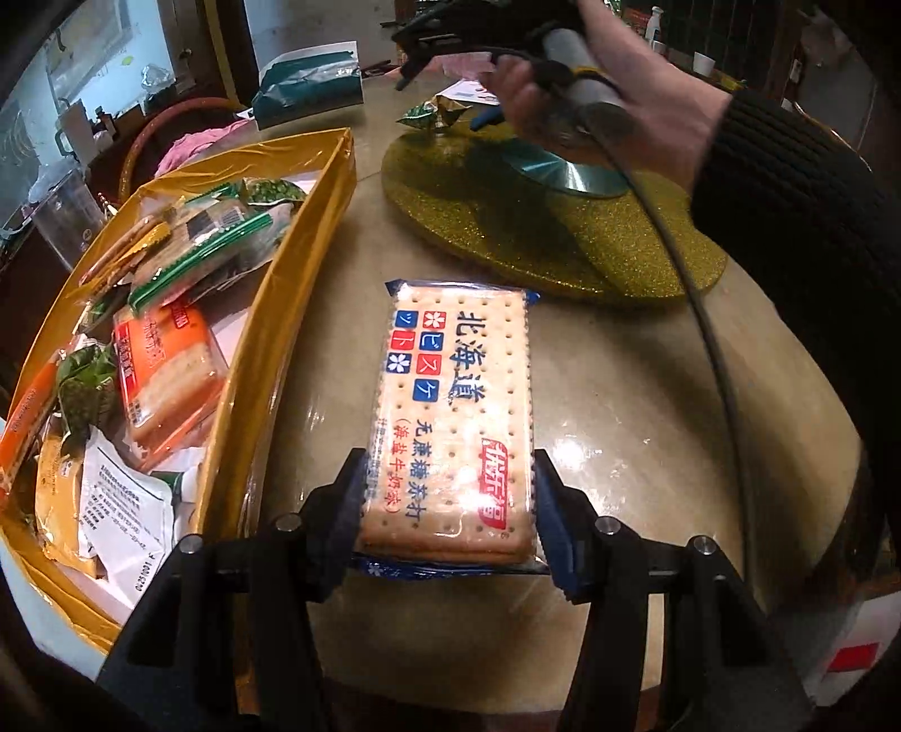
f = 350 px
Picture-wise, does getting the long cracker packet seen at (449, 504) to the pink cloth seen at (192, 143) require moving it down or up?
up

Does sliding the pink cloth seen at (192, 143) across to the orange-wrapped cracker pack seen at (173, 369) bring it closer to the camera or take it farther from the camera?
closer

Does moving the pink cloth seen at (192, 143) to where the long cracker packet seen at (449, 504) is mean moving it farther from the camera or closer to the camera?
closer

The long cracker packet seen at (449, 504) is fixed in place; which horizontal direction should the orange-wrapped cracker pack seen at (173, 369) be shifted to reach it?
right

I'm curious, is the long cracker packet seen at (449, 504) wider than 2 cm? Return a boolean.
True

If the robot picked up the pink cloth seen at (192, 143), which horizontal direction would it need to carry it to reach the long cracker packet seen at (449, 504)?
right

